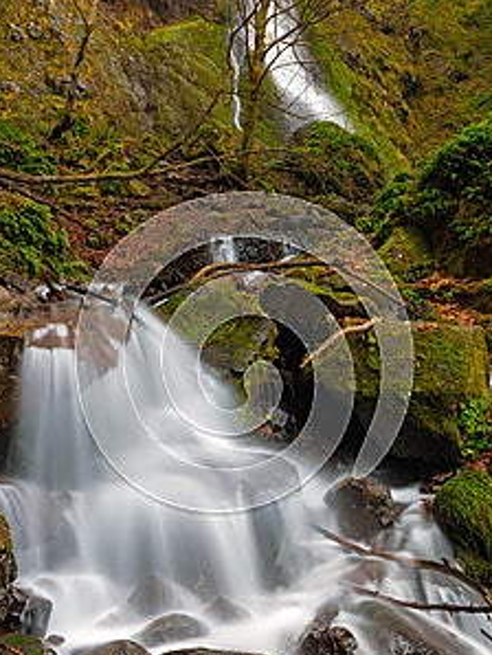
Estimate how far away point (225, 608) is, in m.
3.996
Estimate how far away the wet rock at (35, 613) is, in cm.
354.8
